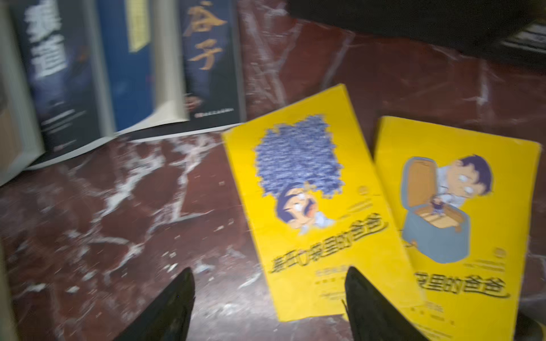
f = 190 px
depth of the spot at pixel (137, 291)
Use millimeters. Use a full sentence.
The spot at pixel (137, 291) has a depth from the camera of 243 mm.

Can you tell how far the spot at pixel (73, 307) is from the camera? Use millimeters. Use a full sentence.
Relative to the camera, the spot at pixel (73, 307) sits at a depth of 252 mm.

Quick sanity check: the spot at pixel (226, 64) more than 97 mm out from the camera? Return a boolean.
True

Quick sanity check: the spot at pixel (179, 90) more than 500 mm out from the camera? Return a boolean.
False

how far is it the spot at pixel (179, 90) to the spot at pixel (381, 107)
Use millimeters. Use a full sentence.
The distance from the spot at pixel (179, 90) to the spot at pixel (381, 107) is 232 mm.

